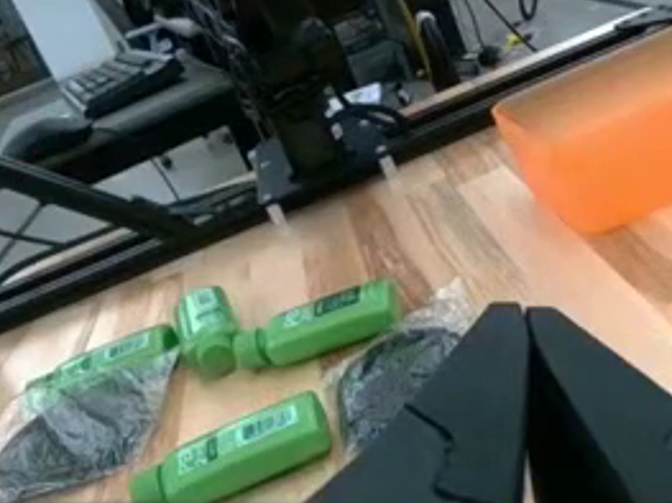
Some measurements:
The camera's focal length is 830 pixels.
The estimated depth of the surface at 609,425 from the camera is 7.0 cm.
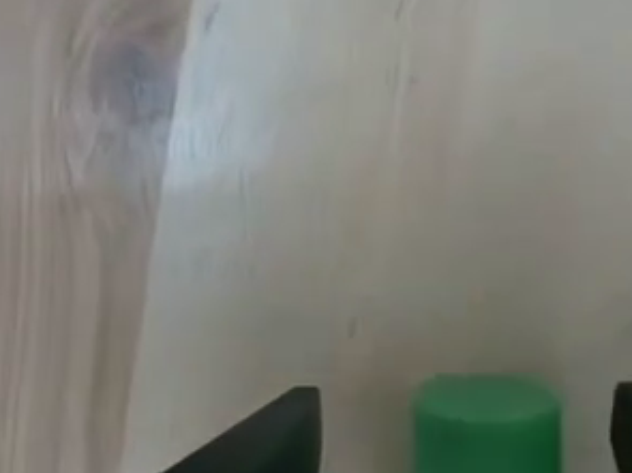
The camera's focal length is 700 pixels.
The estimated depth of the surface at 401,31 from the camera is 11.3 cm.
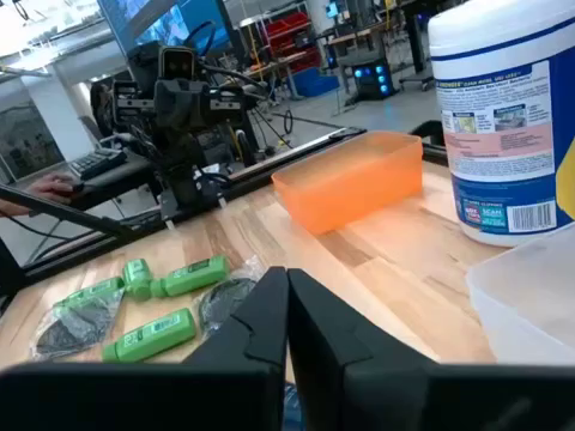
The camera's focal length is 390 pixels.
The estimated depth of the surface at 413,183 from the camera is 51.2 cm.
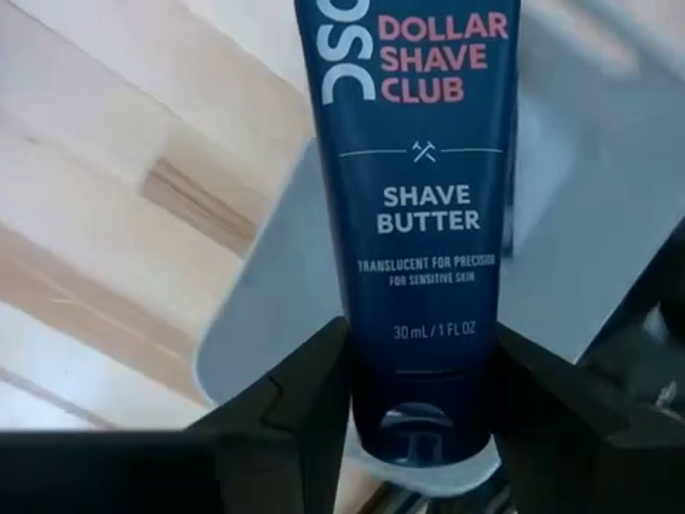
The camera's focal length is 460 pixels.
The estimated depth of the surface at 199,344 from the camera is 26.5 cm.
